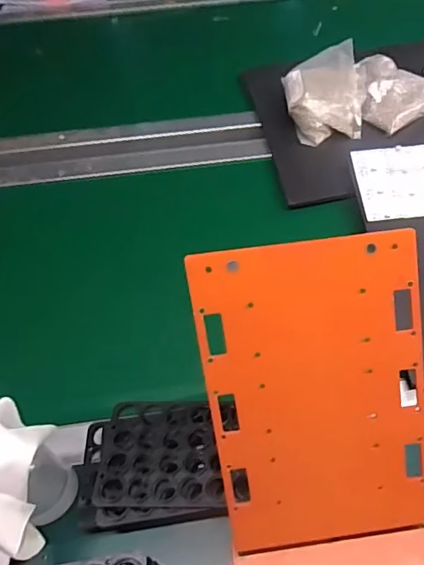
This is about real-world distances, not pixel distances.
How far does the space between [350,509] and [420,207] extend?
40.8cm

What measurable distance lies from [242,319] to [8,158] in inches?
24.41

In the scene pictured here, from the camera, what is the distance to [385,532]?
0.35 metres

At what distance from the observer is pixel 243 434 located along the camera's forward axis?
14.28 inches

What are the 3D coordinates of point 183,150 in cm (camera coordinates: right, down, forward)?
(-3.2, -19.5, 83.3)

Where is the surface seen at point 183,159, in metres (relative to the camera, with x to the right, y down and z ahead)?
(-0.031, -0.179, 0.825)

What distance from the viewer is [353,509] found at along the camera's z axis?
0.36 m

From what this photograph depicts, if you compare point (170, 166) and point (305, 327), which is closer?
point (305, 327)

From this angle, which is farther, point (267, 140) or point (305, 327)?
point (267, 140)

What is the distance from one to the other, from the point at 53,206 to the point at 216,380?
0.60 metres

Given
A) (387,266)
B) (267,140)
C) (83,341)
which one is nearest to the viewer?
(387,266)

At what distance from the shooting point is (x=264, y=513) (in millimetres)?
366

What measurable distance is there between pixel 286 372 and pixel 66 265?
0.67 metres

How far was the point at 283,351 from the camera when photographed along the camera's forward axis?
1.165ft

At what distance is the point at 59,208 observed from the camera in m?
0.89

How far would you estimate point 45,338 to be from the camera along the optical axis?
1025 millimetres

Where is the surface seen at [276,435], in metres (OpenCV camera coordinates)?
(0.051, 0.118, 0.362)

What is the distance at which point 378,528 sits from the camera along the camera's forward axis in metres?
0.35

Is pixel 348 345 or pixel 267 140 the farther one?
pixel 267 140

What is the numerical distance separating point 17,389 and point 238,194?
0.60m

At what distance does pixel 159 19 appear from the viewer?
106.0 centimetres

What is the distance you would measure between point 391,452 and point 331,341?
101 mm

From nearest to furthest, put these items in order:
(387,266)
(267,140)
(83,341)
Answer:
(387,266) < (267,140) < (83,341)
